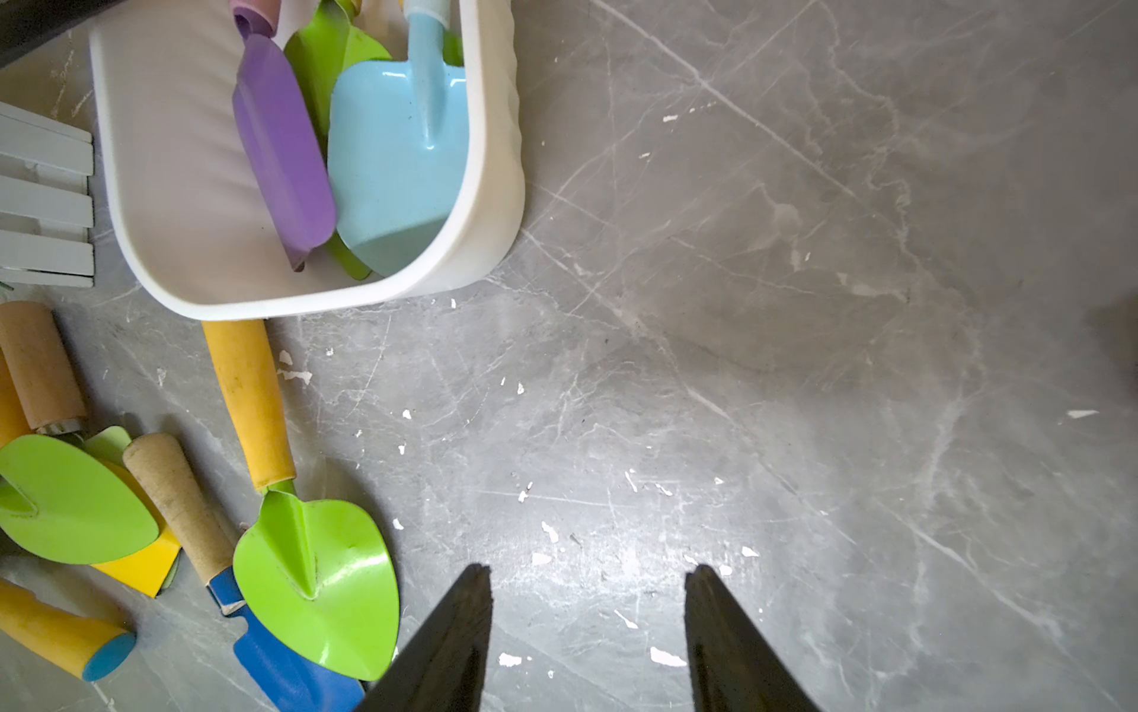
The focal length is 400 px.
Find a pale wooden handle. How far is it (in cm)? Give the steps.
Position in the image: (156, 463)
Edges: (140, 437), (227, 568)
Size in the image = √((227 − 140)² + (568 − 437)²) = 157 px
Physical size ≈ 8.6 cm
Depth = focal length × physical size ÷ size in the image = 400 × 8.6 ÷ 157 = 21.9 cm
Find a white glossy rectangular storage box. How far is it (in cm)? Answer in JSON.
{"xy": [199, 243], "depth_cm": 17.5}
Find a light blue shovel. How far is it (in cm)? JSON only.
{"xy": [400, 122], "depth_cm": 17.5}
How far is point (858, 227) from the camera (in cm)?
16.1
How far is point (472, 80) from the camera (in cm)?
12.2
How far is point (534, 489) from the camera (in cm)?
19.7
